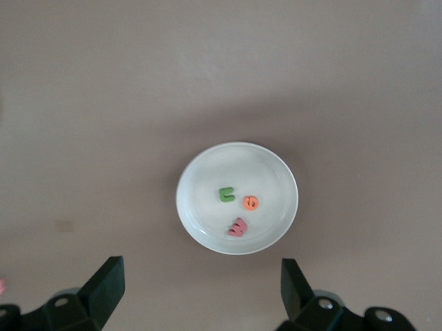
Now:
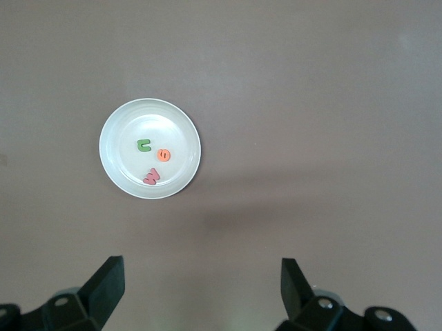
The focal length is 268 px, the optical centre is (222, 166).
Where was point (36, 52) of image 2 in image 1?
[84, 99]
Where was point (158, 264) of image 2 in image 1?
[250, 314]
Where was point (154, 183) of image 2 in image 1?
[242, 235]
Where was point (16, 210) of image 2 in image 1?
[89, 274]
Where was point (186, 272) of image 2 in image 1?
[281, 319]
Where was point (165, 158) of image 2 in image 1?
[253, 207]
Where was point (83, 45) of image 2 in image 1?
[139, 83]
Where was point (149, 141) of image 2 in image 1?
[232, 189]
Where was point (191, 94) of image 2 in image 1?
[279, 127]
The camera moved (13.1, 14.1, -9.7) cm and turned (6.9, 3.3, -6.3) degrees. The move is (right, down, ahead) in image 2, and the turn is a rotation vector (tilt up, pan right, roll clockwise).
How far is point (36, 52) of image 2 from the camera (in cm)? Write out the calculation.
In image 1: (84, 99)
Lens distortion: small
Corrected for the turn = (84, 99) rotated by (-6.9, -3.3, 6.3) degrees = (74, 115)
Shift in y = 115 − 52 = 63 px
Pixels from centre = 115 − 166 = -51 px
Depth = (focal length × move down − pixels from centre × move ahead) / shift = (268 × 14.1 − (-51) × (-9.7)) / 63 = (3778.8 − 494.7) / 63 = 3284.1 / 63 = 52.1 cm
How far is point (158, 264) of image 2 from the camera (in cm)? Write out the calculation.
In image 1: (250, 314)
Lens distortion: small
Corrected for the turn = (250, 314) rotated by (-6.9, -3.3, 6.3) degrees = (217, 360)
Shift in y = 360 − 264 = 96 px
Pixels from centre = 360 − 166 = 194 px
Depth = (focal length × move down − pixels from centre × move ahead) / shift = (268 × 14.1 − 194 × (-9.7)) / 96 = (3778.8 − (-1881.8)) / 96 = 5660.6 / 96 = 59.0 cm
